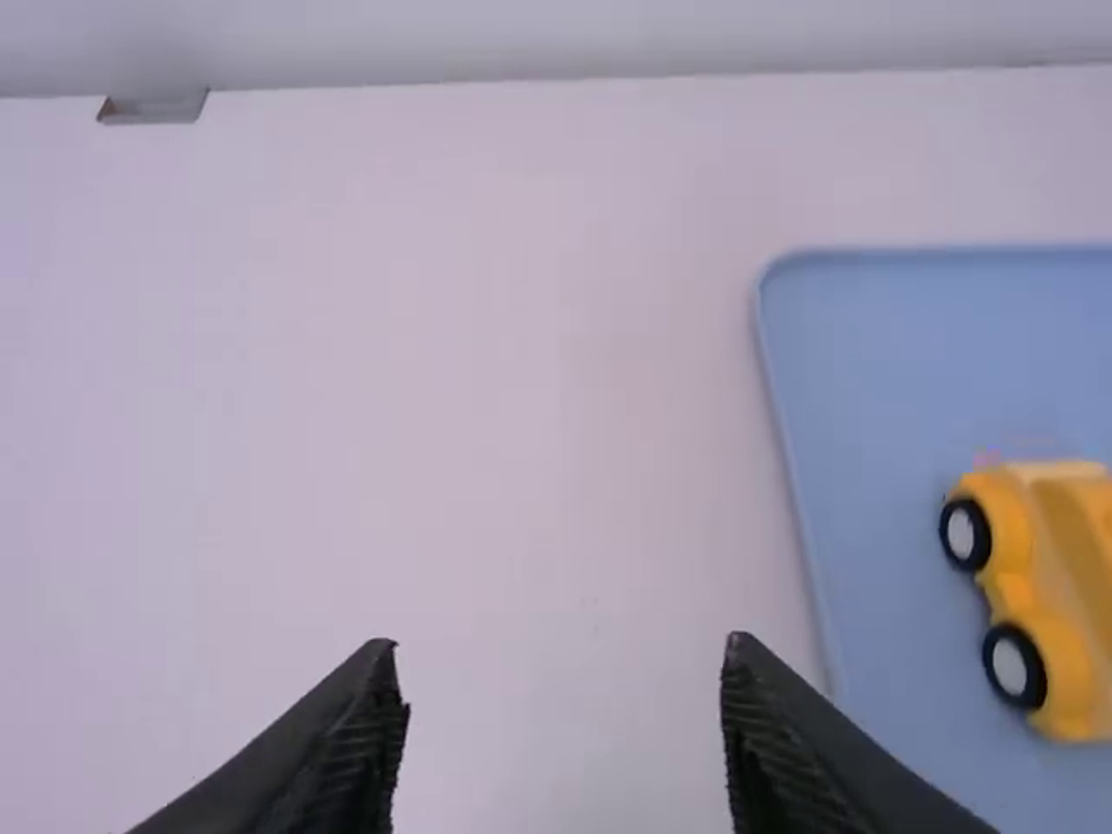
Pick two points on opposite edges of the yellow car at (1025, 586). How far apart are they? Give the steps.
Physical size ≈ 8.5 cm
Edges: (1025, 463), (1025, 713)
Apparent size = 713 - 463 = 250 px
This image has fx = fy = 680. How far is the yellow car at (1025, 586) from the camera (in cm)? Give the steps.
Depth = focal length * physical size / apparent size = 680 * 8.5 / 250 = 23.1 cm
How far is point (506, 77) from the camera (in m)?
0.465
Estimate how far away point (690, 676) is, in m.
0.245
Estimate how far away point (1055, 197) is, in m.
0.379
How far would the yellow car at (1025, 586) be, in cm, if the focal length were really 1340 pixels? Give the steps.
Depth = focal length * physical size / apparent size = 1340 * 8.5 / 250 = 45.6 cm
